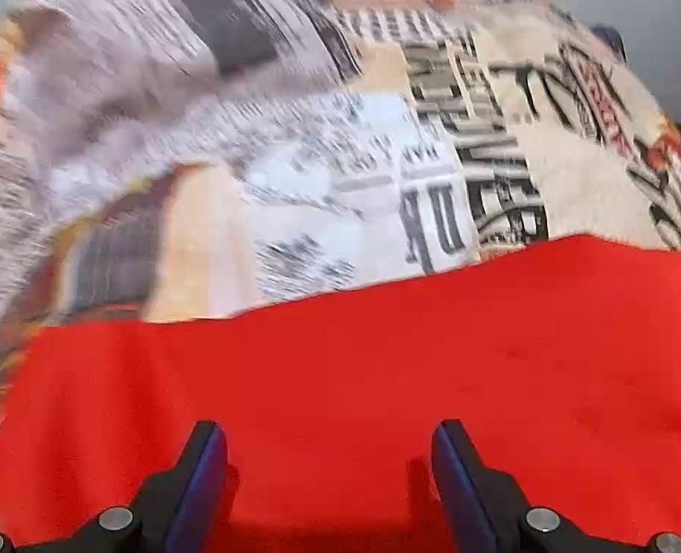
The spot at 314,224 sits 25.1 cm from the camera.
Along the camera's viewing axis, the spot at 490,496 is 8.2 cm out.
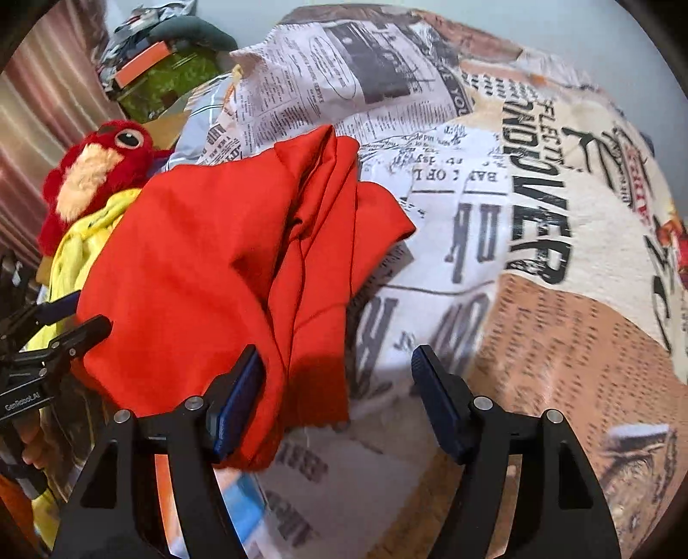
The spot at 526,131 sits 19.5 cm from the camera.
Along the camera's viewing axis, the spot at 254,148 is 29.0 cm out.
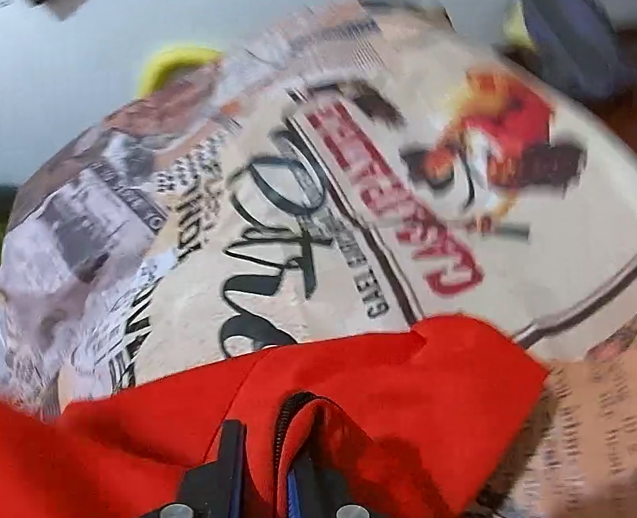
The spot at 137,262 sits 48.0 cm from the camera.
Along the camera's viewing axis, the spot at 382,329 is 22.7 cm out.
